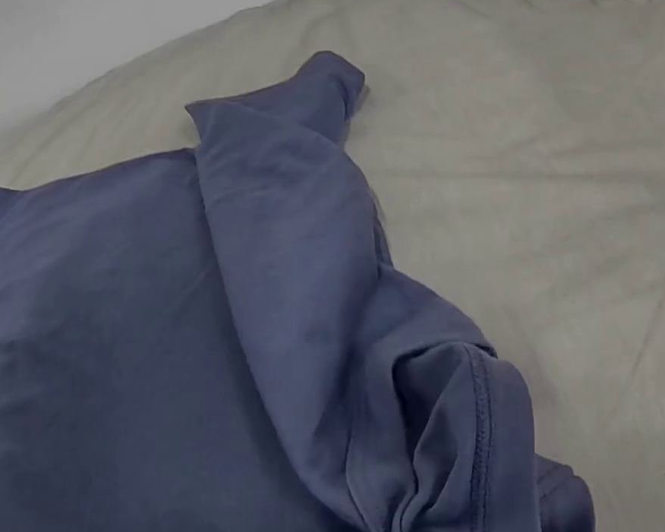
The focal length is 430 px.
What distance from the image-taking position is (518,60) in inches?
12.15

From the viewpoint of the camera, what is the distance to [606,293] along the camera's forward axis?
14.7cm

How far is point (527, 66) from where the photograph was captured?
0.974 feet

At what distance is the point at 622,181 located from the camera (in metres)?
0.188

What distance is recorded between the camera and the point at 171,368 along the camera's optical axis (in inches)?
7.07

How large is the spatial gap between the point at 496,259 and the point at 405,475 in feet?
0.348

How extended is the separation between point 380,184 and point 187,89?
34.1cm

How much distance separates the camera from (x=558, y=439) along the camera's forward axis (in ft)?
0.378

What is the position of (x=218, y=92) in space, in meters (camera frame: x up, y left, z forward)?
(0.177, 0.118, 0.415)

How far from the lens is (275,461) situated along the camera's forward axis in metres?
0.138

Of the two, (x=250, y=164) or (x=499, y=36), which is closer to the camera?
(x=250, y=164)

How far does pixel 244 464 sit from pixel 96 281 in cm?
15.9

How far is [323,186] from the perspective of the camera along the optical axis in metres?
0.202

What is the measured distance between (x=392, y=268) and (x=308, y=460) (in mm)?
81

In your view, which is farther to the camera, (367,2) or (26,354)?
(367,2)

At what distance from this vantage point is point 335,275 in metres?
0.161

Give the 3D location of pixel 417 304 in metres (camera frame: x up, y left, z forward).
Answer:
(-0.013, -0.030, 0.148)

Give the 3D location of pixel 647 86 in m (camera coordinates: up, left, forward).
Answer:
(0.149, -0.223, 0.250)

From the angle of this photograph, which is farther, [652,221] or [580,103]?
[580,103]

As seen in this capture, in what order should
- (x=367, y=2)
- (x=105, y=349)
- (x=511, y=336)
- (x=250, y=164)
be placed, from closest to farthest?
(x=511, y=336) < (x=105, y=349) < (x=250, y=164) < (x=367, y=2)

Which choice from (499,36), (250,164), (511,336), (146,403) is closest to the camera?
(511,336)

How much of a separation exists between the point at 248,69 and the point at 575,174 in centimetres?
36.7

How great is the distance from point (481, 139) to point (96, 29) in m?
1.148
